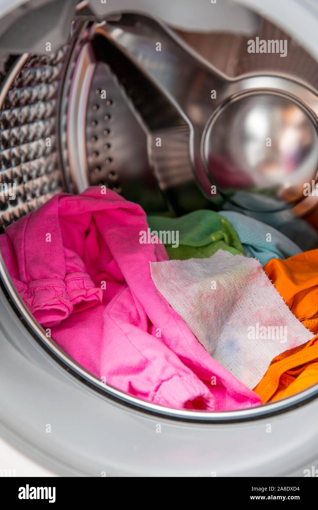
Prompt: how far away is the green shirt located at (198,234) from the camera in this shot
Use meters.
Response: About 0.795 m.

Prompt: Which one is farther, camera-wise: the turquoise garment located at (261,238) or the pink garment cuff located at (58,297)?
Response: The turquoise garment.

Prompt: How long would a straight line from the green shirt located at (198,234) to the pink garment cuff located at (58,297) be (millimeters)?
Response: About 203 mm.

